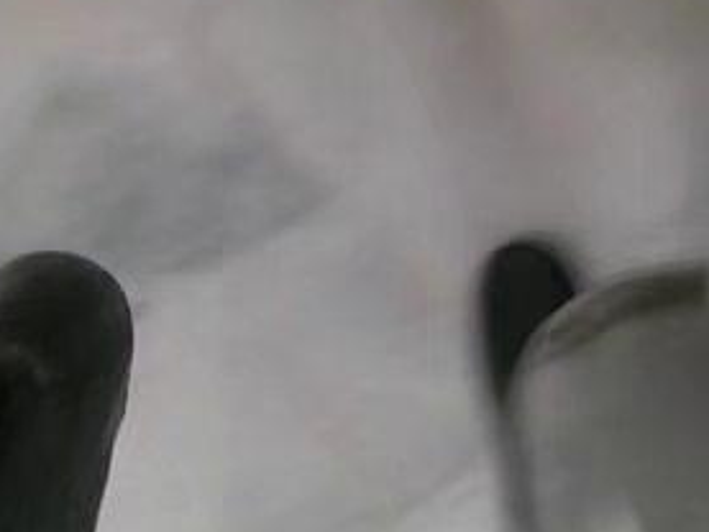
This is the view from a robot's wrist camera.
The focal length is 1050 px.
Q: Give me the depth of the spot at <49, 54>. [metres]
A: approximately 0.618 metres
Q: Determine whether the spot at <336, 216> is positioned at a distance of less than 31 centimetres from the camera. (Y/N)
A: N
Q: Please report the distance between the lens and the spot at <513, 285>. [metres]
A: approximately 0.467 metres
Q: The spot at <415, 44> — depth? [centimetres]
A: approximately 59.1 centimetres
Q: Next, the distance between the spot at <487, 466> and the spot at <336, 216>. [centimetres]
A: approximately 16.9 centimetres
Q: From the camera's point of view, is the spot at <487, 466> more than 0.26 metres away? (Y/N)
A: Y
